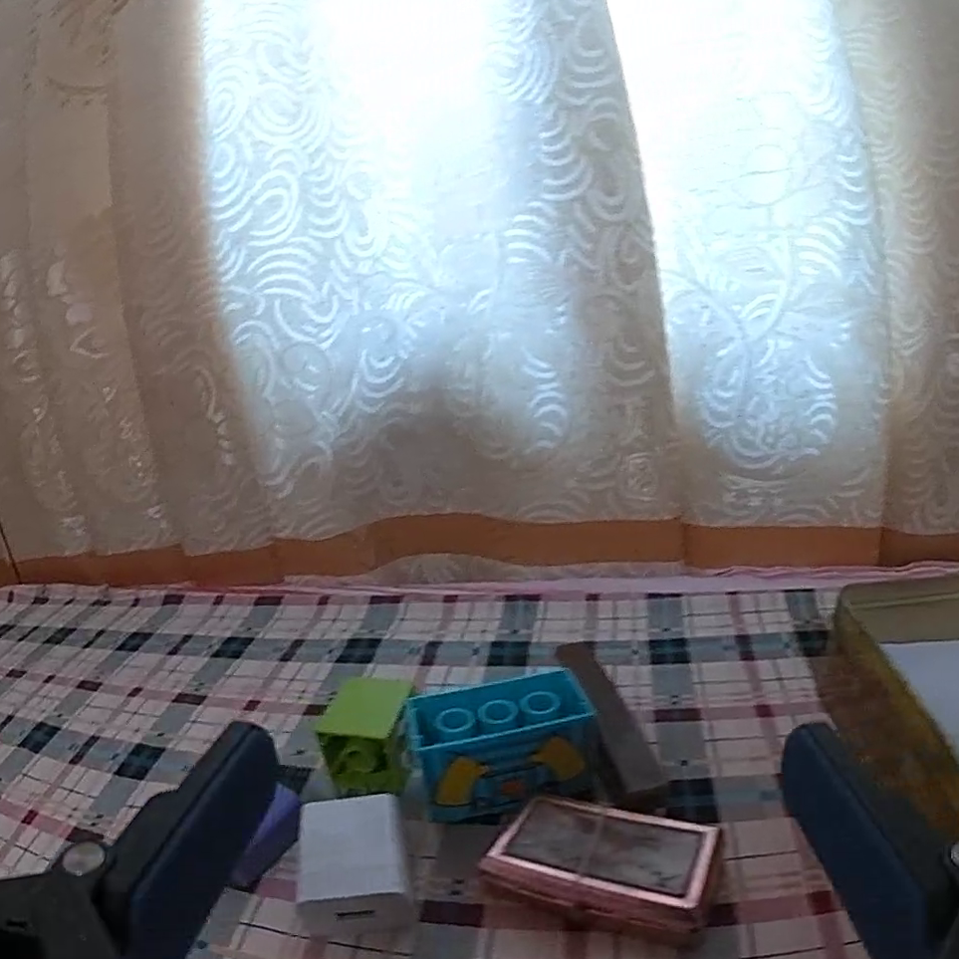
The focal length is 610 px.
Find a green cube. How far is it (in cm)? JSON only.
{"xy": [359, 728], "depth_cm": 22.1}
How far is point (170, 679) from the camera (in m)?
0.30
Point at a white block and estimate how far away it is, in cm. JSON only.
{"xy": [354, 885], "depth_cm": 16.3}
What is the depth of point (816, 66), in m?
0.23
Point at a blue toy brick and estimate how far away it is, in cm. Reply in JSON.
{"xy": [492, 746], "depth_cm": 20.0}
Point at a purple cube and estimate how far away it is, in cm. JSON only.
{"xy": [287, 823], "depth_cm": 19.6}
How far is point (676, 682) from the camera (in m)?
0.29
